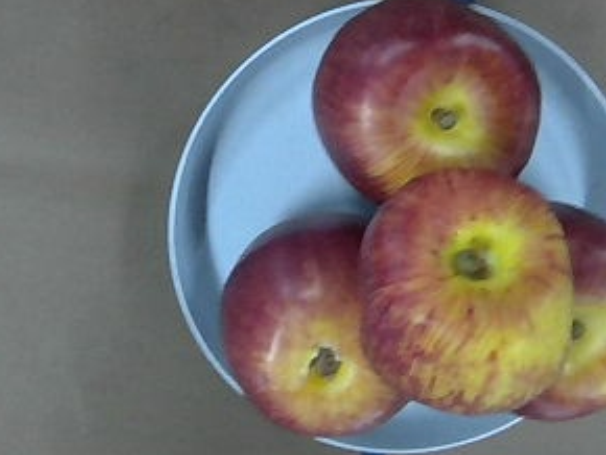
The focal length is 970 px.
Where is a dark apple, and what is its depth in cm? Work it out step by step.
Pixel: (425, 86)
Endpoints: (315, 111), (533, 70)
Apparent size = √((533 − 315)² + (111 − 70)²) = 222 px
Physical size ≈ 7.4 cm
Distance from the camera = focal length × physical size ÷ apparent size = 970 × 7.4 ÷ 222 = 32.3 cm
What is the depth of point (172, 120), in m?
0.382
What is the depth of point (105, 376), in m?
0.400
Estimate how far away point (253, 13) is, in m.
0.376
